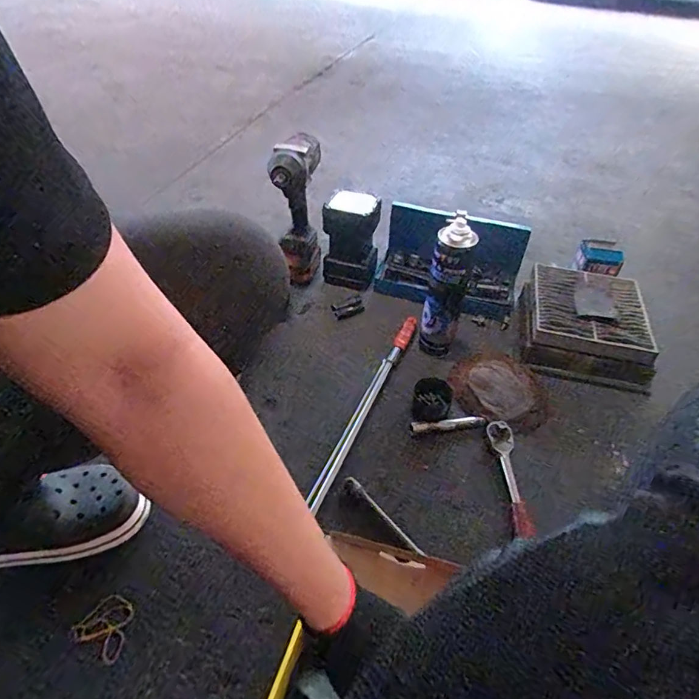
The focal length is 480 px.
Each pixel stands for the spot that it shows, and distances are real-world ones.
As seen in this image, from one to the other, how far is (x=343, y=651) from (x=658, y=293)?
1.44 metres

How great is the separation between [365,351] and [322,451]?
0.702 feet

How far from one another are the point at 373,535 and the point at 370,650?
0.13 metres

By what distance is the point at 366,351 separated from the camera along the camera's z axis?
88.8 centimetres

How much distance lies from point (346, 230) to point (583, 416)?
589mm

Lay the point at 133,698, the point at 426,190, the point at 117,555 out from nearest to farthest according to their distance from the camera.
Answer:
1. the point at 133,698
2. the point at 117,555
3. the point at 426,190

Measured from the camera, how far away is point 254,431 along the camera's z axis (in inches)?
13.24

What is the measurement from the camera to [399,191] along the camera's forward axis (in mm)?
1366

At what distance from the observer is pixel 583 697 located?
480mm

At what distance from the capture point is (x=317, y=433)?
0.79 m

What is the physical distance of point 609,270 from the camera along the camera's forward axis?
39.07 inches

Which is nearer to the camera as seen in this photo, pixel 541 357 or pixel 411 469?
pixel 411 469

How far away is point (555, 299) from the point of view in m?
0.90

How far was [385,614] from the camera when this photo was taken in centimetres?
58.5

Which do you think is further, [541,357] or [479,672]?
[541,357]

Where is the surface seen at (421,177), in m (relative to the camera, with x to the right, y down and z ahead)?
(0.217, -0.519, 1.420)

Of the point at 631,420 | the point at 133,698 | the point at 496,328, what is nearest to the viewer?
the point at 133,698

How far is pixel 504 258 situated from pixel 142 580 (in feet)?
2.72

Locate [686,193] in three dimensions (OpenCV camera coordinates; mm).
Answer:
(1010, -468, 1376)

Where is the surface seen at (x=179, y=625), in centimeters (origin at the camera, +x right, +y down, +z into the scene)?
(-19.7, 32.2, 56.8)

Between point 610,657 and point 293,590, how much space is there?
0.39 m

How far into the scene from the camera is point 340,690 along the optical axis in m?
0.54
